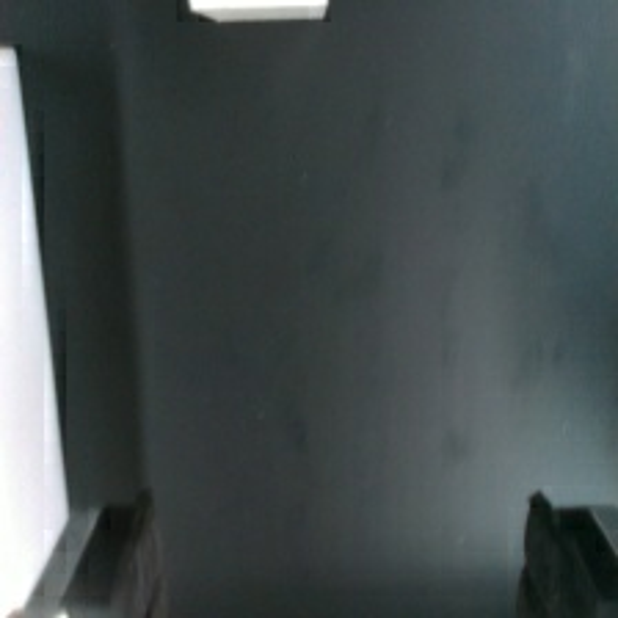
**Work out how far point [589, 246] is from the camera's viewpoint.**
Approximately 0.160m

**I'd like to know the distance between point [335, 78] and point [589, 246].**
Approximately 0.099m

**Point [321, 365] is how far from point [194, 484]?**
Approximately 0.058m

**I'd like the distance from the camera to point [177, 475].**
Approximately 0.173m

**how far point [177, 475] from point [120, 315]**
Approximately 0.042m

